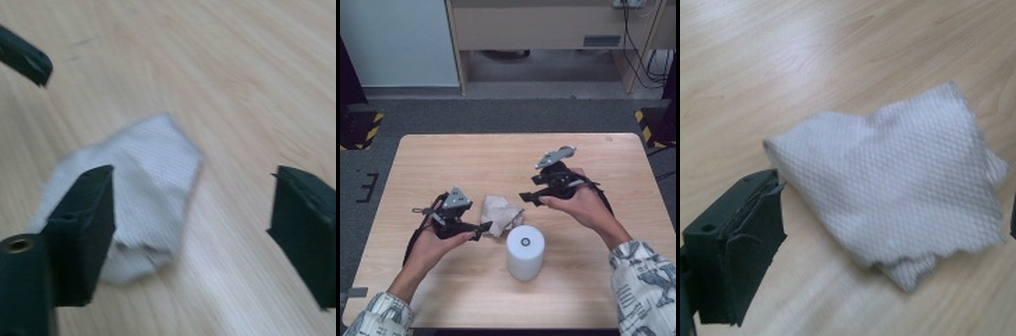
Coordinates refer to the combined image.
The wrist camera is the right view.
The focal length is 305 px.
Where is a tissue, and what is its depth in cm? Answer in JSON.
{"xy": [893, 182], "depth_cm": 16.4}
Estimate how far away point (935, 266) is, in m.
0.166
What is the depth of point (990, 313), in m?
0.154
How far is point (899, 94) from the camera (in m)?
0.243
